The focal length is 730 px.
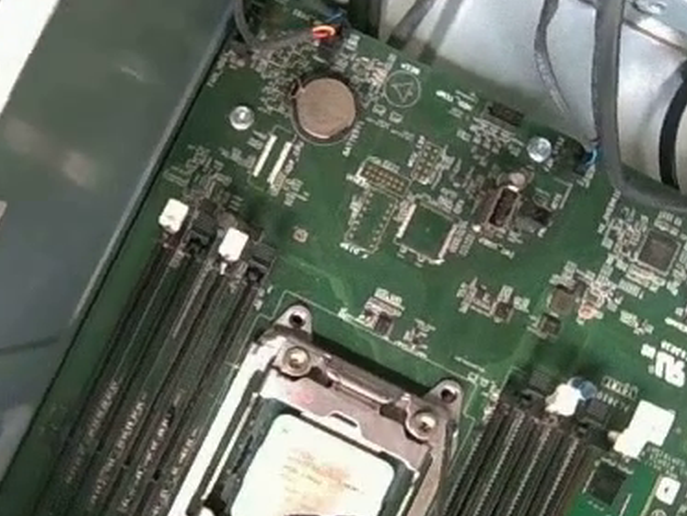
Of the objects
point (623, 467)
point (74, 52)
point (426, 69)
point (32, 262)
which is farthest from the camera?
point (426, 69)

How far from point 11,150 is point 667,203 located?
0.676 ft

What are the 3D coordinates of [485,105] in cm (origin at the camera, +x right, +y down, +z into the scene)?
(4.8, -5.1, 25.3)

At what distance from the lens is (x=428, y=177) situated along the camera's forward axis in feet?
0.818

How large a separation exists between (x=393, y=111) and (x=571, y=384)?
0.357ft

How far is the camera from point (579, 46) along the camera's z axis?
10.69 inches

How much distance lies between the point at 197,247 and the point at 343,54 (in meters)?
0.082

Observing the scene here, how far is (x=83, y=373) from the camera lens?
0.233 metres

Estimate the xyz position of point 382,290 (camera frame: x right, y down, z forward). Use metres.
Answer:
(0.012, 0.011, 0.246)

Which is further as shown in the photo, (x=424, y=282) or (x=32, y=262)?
(x=424, y=282)

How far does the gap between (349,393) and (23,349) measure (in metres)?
0.101

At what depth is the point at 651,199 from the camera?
0.248 m

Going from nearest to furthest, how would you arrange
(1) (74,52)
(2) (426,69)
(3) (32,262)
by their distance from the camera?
(1) (74,52) < (3) (32,262) < (2) (426,69)

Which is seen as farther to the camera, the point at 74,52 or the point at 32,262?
the point at 32,262

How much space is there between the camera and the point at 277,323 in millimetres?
240

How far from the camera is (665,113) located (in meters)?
0.274

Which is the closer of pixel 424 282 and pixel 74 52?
pixel 74 52

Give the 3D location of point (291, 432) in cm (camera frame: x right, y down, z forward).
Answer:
(-1.7, 5.5, 23.2)

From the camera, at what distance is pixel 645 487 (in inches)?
8.67

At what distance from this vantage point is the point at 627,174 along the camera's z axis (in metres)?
0.256

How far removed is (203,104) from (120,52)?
0.084 metres

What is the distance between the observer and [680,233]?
10.19 inches

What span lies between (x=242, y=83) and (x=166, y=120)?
0.101 feet
